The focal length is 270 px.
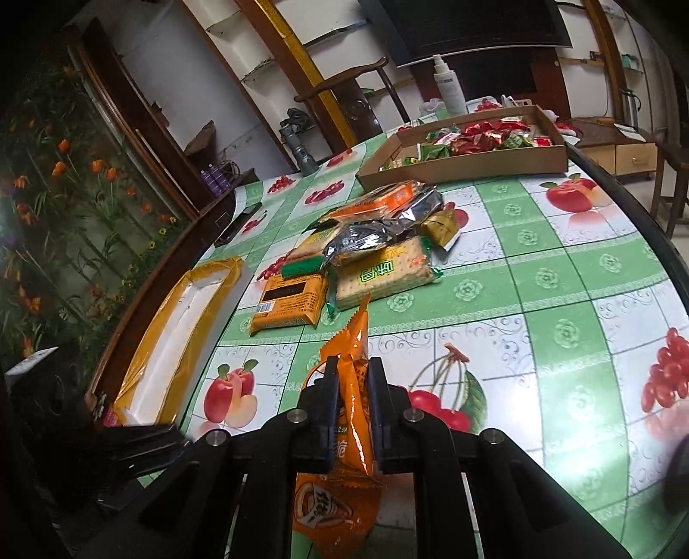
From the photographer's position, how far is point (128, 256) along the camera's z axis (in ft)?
3.227

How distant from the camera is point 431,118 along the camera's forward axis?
492 mm

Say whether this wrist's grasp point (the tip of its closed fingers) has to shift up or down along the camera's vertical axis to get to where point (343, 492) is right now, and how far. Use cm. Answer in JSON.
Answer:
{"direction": "down", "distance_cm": 8.5}

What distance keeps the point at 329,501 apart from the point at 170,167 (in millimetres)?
1915

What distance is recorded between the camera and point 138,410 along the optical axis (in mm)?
306

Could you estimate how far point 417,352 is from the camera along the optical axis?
0.600ft

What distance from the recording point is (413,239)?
9.40 inches

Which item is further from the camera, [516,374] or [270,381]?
[270,381]

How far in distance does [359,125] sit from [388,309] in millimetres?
1132

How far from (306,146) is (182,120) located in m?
1.067

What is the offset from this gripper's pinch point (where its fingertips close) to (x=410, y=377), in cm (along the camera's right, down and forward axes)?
(3.9, 2.0, 4.4)

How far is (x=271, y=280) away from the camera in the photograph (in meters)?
0.308

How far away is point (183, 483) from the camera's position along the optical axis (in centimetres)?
4.6

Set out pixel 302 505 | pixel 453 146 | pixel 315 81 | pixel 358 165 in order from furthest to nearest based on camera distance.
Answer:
pixel 315 81, pixel 358 165, pixel 453 146, pixel 302 505

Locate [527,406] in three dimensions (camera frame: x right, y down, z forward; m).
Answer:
(0.104, 0.065, 0.122)

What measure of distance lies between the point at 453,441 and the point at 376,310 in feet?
0.548

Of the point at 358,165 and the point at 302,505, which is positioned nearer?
the point at 302,505

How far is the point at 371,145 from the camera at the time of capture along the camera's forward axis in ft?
1.874

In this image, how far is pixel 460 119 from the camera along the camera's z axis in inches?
15.17

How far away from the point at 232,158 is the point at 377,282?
77.50 inches

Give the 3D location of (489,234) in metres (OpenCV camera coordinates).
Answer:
(0.132, -0.059, 0.224)

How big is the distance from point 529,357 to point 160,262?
4.859 feet

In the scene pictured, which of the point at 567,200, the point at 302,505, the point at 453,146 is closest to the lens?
the point at 302,505

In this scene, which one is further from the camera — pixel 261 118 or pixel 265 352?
pixel 261 118

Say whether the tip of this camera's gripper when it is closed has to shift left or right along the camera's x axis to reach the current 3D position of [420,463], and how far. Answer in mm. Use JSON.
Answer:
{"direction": "right", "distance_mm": 18}

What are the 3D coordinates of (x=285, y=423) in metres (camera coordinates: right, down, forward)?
(-0.020, 0.040, 0.074)

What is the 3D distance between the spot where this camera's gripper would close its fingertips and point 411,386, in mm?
60
